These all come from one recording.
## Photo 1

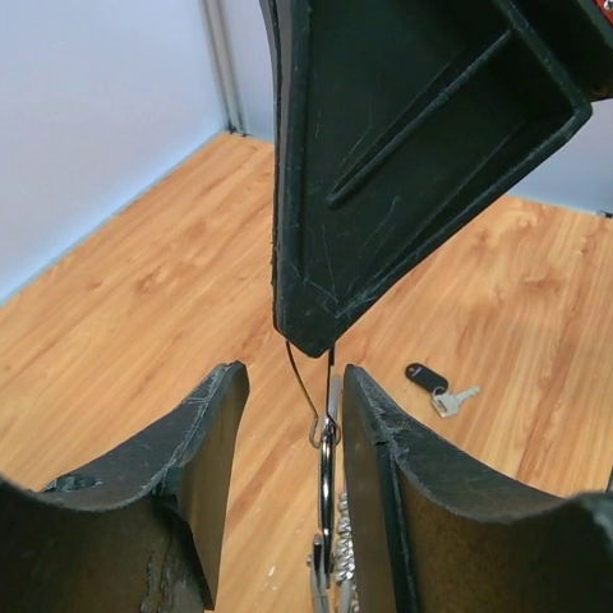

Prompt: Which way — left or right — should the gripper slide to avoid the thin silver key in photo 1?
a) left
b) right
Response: a

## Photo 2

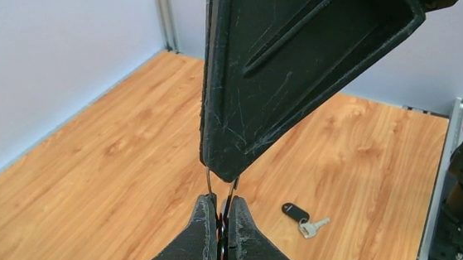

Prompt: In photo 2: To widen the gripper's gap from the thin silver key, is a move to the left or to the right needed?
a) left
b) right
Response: a

